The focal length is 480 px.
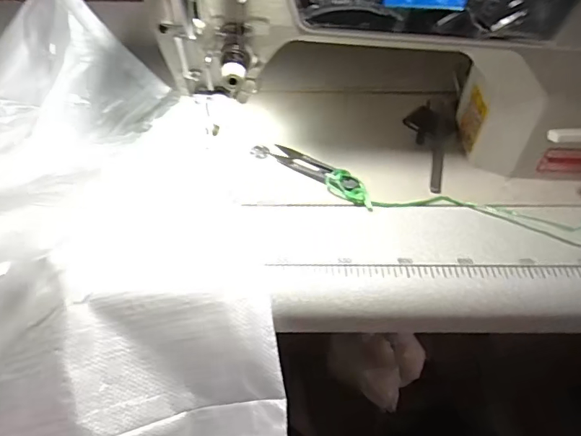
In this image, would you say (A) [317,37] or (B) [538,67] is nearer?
(A) [317,37]

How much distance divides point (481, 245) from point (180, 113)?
31.0 centimetres

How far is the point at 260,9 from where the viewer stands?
344mm

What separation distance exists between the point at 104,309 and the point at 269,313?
126 millimetres

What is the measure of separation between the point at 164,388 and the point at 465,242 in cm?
27.0

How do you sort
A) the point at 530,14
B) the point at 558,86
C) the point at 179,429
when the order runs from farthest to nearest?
the point at 558,86 → the point at 179,429 → the point at 530,14

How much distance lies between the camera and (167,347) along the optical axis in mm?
374

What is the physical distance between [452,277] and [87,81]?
407 millimetres

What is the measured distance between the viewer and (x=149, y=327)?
372 mm

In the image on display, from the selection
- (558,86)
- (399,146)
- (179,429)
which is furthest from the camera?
(399,146)

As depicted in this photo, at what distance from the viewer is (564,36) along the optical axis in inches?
13.52

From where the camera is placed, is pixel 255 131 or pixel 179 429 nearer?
pixel 179 429

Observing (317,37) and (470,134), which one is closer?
(317,37)

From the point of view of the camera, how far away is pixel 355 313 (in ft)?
1.22

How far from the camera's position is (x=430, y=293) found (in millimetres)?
376

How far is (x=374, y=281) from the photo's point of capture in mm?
379

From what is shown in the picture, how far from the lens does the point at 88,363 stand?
0.35 meters

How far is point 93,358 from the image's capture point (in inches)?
14.05

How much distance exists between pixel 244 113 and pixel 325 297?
0.771ft

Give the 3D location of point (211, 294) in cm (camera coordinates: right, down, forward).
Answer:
(-6.1, 5.9, 36.9)

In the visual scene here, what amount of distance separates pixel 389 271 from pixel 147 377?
0.676ft

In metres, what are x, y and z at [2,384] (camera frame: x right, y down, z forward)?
(-0.213, 0.123, 0.355)

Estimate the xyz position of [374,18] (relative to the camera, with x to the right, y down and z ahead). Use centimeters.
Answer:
(6.0, -14.3, 34.3)
